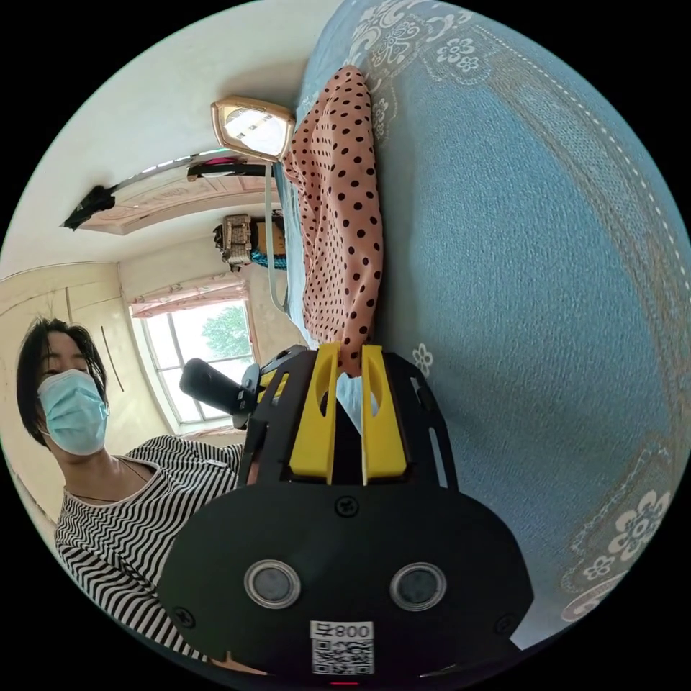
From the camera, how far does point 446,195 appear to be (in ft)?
0.351

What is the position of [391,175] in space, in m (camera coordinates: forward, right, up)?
(0.155, 0.043, 0.176)

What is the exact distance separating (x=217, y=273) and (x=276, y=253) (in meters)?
1.401

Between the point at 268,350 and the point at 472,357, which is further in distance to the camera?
the point at 268,350

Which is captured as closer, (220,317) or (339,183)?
(339,183)

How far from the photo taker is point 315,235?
0.362 meters

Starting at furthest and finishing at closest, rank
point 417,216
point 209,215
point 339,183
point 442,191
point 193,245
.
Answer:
1. point 193,245
2. point 209,215
3. point 339,183
4. point 417,216
5. point 442,191

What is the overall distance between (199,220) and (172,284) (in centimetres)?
159.1

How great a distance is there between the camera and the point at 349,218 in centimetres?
17.8

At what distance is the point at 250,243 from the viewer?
7.427 ft

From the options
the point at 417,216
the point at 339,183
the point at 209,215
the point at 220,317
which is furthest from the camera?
the point at 220,317

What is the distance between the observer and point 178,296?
2858 millimetres

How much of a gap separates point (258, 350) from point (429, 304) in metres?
4.219

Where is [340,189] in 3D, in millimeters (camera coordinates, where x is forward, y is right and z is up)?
(169, -9, 167)

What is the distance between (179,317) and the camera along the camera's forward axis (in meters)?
3.199

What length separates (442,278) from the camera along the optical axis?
132mm

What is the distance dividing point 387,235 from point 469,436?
0.649 ft

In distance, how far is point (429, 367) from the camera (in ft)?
0.526

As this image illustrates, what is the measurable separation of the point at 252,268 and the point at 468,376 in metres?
3.918

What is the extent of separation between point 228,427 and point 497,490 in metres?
5.506

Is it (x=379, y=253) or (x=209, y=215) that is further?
(x=209, y=215)

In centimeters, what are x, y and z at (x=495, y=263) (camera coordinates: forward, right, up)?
(9.0, 8.3, 5.0)

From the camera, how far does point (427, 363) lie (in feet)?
0.533
